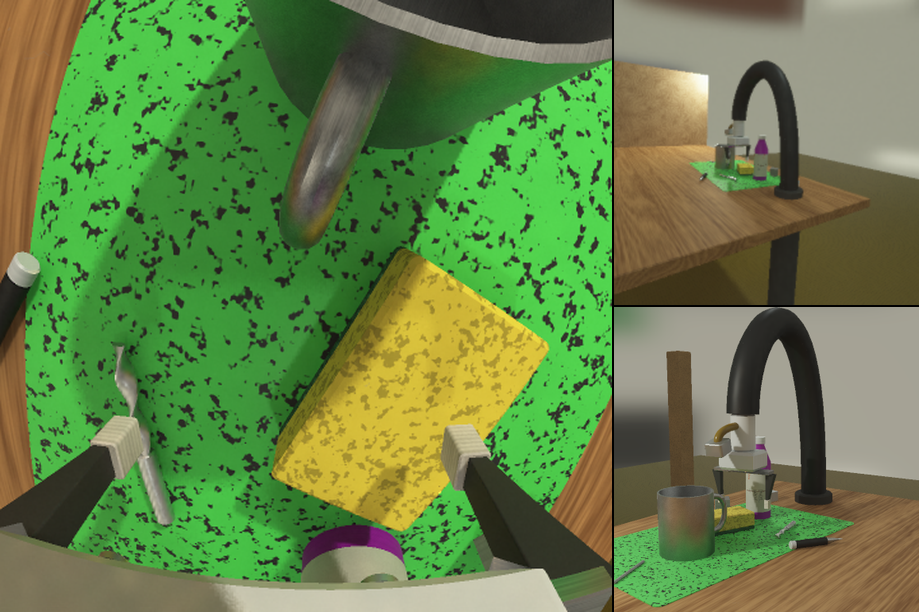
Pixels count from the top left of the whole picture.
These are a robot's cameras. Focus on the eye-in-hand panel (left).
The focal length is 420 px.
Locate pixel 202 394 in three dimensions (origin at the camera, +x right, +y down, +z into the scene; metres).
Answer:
(-0.043, 0.037, 0.168)

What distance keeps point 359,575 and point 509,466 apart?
86mm

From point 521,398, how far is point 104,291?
183mm

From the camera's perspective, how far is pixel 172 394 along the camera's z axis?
16.9 centimetres

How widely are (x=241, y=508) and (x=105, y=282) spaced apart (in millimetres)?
120

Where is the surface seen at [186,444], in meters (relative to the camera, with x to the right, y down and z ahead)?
(-0.054, 0.061, 0.174)

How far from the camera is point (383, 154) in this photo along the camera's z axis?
0.142 m

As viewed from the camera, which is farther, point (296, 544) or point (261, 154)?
point (296, 544)

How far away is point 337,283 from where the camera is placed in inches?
6.08

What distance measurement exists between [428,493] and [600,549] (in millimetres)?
175

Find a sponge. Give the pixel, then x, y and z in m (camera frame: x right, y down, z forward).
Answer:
(404, 391), at (0.031, 0.027, 0.129)

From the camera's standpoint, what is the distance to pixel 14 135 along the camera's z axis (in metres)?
0.145

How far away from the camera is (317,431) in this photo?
0.437 ft

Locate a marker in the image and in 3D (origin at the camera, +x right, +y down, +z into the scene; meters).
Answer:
(0, 316), at (-0.135, 0.005, 0.151)

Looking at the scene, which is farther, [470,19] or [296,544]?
[296,544]

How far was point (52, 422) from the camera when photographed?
177mm

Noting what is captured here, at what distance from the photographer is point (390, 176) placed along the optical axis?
14.4cm

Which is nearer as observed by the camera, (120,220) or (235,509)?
(120,220)

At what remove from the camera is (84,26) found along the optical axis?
0.132m
